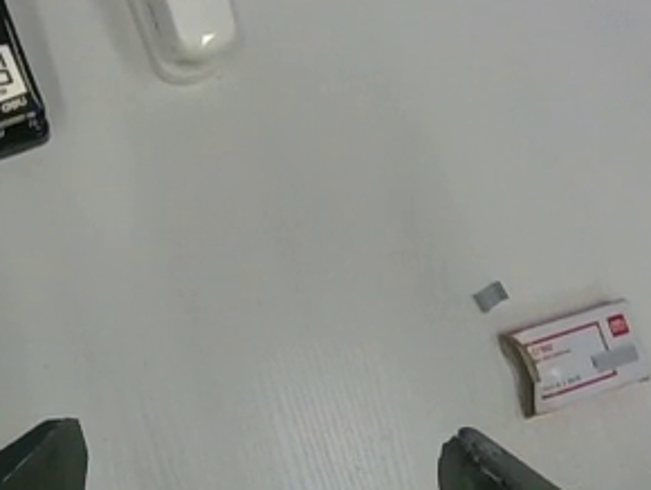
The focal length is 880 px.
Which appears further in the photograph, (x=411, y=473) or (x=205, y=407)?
(x=411, y=473)

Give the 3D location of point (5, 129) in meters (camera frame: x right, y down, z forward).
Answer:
(-0.120, -0.043, 0.325)

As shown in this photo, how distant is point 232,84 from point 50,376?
0.492 feet

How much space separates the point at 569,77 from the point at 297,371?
212 mm

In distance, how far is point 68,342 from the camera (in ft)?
1.11

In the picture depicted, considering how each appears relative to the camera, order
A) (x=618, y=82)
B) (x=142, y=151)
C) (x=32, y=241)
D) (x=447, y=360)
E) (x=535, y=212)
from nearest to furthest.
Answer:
(x=32, y=241), (x=142, y=151), (x=447, y=360), (x=535, y=212), (x=618, y=82)

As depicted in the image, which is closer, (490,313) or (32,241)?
(32,241)

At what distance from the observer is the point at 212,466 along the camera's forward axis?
34.7 cm

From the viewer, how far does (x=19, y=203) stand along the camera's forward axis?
0.34 metres

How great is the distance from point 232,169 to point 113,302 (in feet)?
0.26

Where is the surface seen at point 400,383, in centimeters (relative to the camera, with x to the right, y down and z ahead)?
(3.3, 6.1, 38.7)

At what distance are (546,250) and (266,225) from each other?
0.14 m

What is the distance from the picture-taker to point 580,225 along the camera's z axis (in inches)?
17.45

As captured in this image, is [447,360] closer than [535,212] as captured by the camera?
Yes

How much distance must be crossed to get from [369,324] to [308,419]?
0.167 feet

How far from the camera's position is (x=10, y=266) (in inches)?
13.25

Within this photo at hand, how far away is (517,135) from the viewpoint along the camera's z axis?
1.450 feet

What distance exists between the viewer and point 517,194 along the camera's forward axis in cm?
43.4

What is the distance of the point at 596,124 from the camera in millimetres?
462

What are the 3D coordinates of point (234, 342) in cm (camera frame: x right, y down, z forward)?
(-3.8, 4.1, 36.3)

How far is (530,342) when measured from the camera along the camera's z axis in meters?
0.41

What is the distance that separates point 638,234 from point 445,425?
0.15 metres

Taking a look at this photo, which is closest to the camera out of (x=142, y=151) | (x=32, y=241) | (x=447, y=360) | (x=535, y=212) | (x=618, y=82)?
(x=32, y=241)
